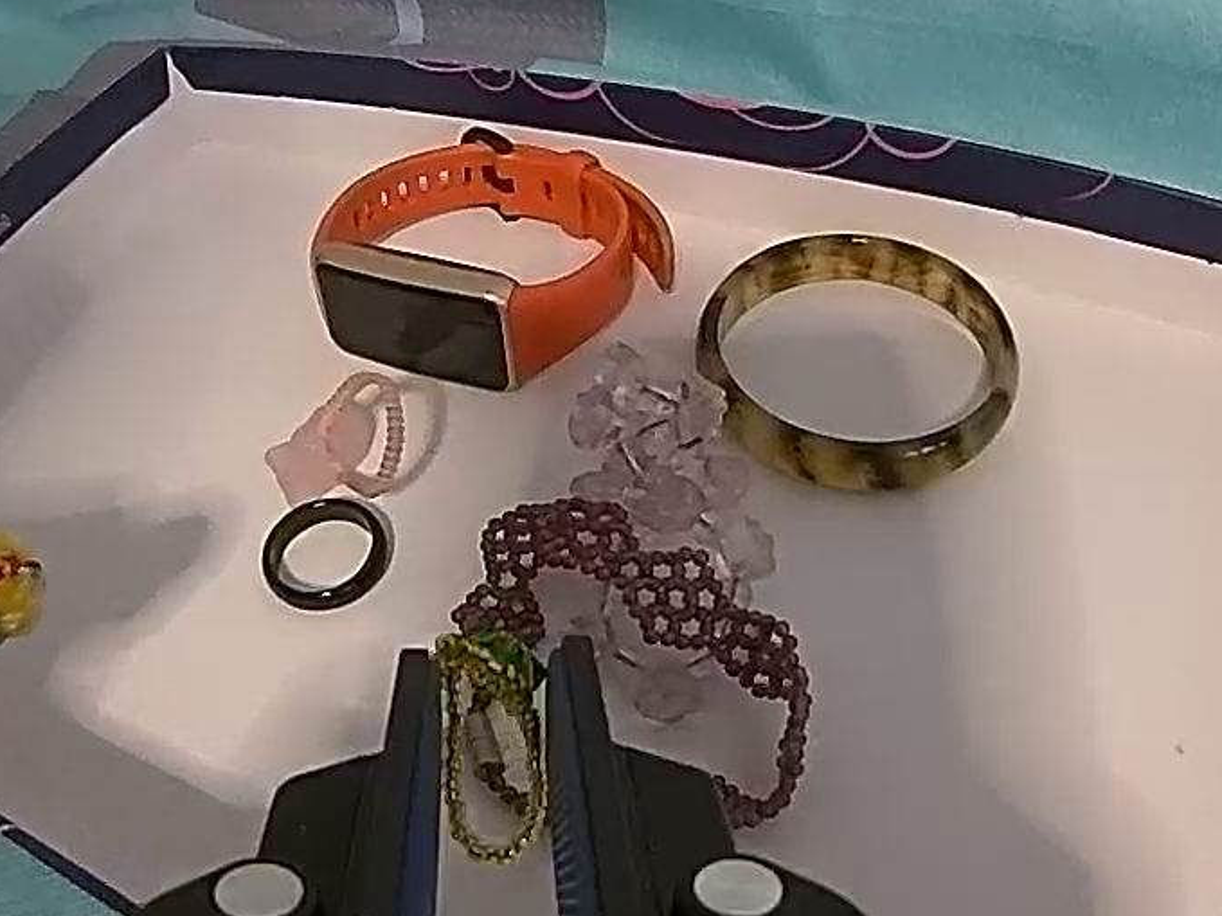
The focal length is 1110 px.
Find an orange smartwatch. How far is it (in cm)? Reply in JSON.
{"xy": [423, 314], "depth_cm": 20.5}
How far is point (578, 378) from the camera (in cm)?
21.0
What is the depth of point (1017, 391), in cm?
18.1
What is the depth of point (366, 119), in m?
0.267
